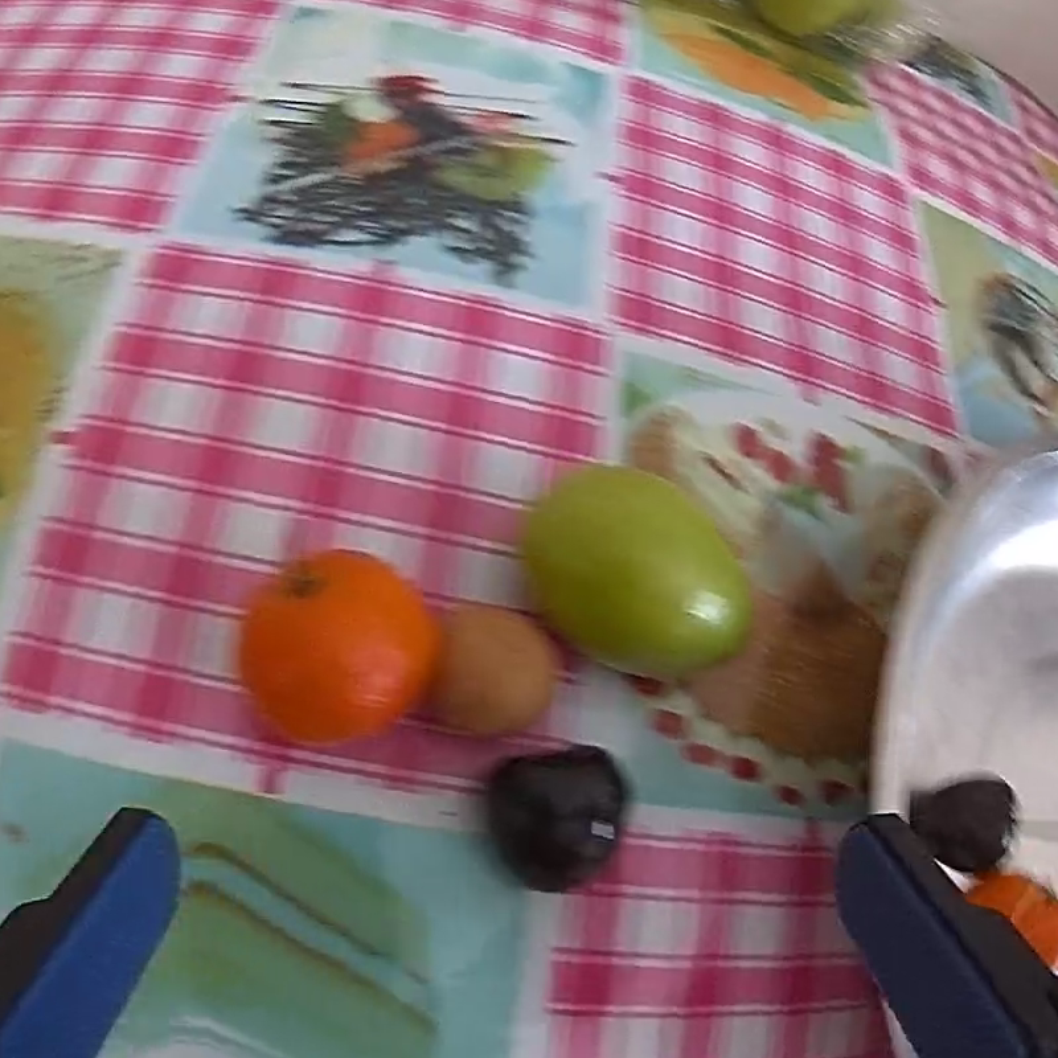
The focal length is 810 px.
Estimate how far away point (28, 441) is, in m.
0.17
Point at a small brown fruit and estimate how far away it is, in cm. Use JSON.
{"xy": [497, 665], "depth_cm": 15.4}
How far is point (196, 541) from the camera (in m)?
0.17
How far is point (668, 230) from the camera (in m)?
0.23
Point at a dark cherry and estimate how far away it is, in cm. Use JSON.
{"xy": [556, 808], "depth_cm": 14.7}
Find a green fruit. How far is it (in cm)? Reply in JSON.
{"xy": [630, 570], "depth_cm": 15.5}
